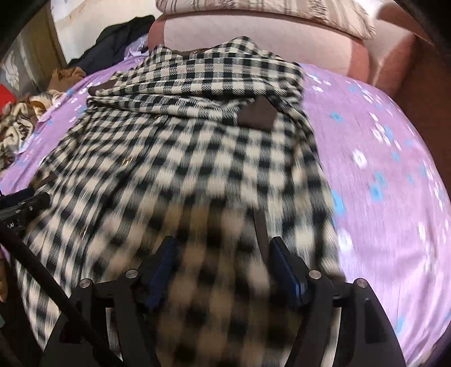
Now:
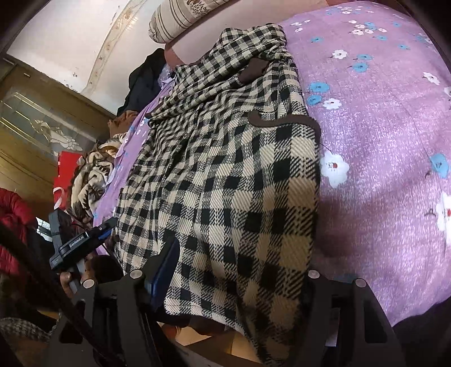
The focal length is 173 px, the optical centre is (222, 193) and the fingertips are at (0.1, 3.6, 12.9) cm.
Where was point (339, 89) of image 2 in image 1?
[353, 219]
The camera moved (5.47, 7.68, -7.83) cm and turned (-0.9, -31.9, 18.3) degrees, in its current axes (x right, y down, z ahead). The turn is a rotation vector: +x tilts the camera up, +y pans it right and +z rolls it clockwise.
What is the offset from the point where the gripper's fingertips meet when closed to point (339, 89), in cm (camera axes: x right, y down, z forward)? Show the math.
Same point in image 1: (353, 219)
Lens distortion: too large to triangulate
Depth ≈ 12.1 cm
Right of the camera ≈ 11.7 cm
Down from the camera ≈ -10.4 cm
From the fingertips = (right, down, depth) - fingertips = (11.7, -10.4, 12.1) - (0.1, 3.6, 12.9) = (11.6, -14.0, -0.8) cm
Would the fingertips close on that exact spot? no
